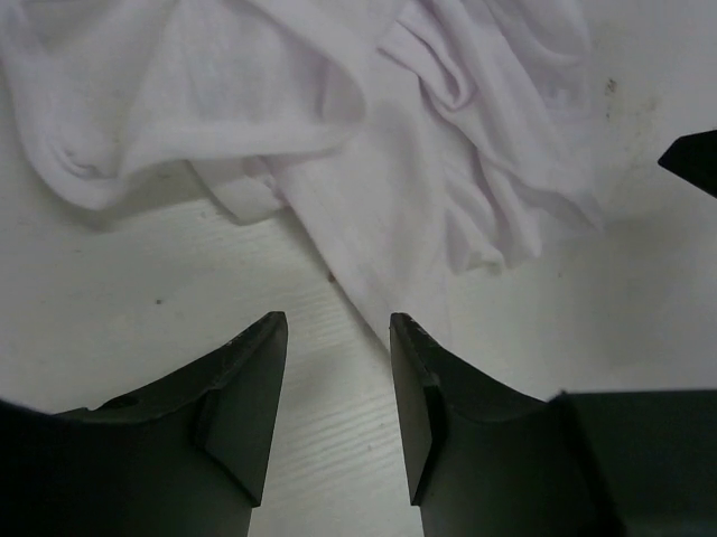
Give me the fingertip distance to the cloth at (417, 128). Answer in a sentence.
The separation between the fingertips and the cloth at (417, 128) measures 11.0 cm.
